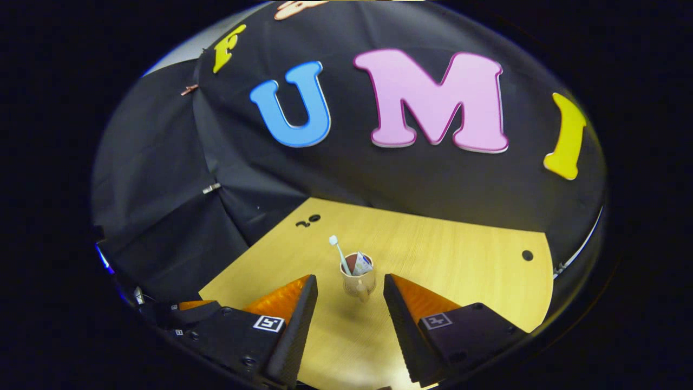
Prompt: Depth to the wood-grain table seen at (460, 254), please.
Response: 0.407 m

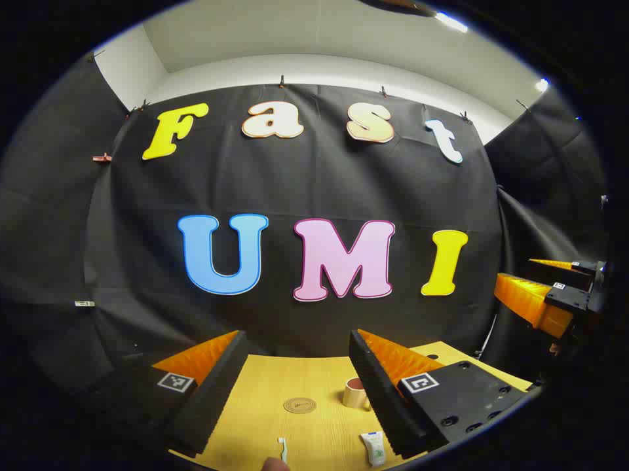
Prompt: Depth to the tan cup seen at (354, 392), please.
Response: 0.370 m

